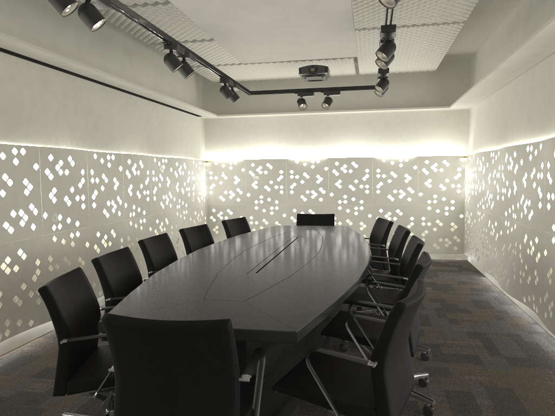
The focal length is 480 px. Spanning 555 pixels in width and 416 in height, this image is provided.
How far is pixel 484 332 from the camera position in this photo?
140 inches

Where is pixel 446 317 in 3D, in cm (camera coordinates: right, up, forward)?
(138, -90, 393)

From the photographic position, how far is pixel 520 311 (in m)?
4.09

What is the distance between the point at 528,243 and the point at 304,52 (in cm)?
230

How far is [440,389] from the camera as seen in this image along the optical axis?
2.63m

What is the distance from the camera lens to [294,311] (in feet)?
6.07

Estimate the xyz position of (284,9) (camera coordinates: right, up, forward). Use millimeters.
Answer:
(40, 1168, 2827)

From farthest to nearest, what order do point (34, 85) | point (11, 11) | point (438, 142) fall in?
point (438, 142) → point (34, 85) → point (11, 11)

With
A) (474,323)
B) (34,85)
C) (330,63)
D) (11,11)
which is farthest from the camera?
(330,63)

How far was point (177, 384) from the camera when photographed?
4.88 feet

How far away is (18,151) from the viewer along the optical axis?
10.8 ft

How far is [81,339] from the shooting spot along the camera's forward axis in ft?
6.14

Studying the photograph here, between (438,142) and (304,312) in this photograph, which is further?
(438,142)

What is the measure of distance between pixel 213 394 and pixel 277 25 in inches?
95.0

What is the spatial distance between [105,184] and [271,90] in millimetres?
2025

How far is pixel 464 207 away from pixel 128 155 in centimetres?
428

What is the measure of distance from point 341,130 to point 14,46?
4.47 m

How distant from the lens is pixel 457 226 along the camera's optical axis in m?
6.38

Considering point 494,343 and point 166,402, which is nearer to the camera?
point 166,402

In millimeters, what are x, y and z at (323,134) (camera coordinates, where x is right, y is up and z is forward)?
(653, 1035, 6773)

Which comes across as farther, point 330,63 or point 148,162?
point 330,63

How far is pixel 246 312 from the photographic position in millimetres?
1837

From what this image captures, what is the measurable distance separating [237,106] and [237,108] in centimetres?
2
